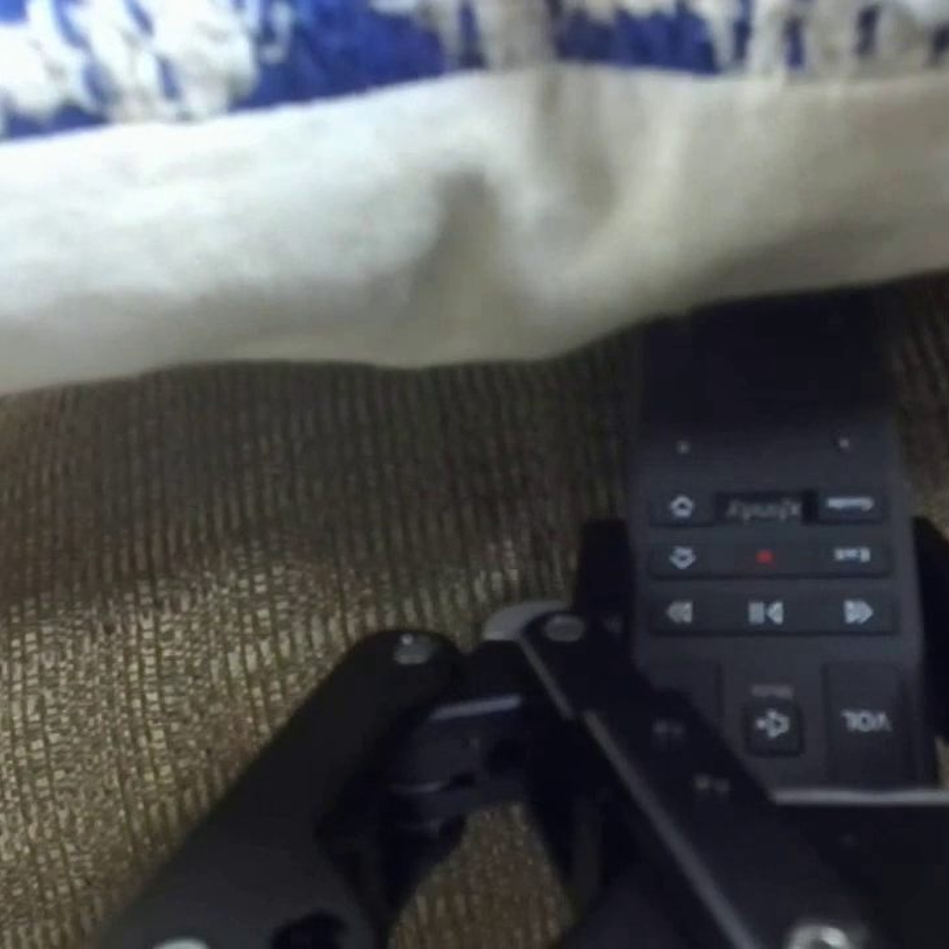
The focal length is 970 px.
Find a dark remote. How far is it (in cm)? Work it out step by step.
Pixel: (770, 645)
Endpoints: (636, 558), (912, 539)
Apparent size = √((912 - 636)² + (558 - 539)²) = 277 px
Physical size ≈ 4.1 cm
Distance from the camera = focal length · physical size / apparent size = 970 · 4.1 / 277 = 14.4 cm
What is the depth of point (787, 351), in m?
0.158
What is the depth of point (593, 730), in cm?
9.6
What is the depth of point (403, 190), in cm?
9.3
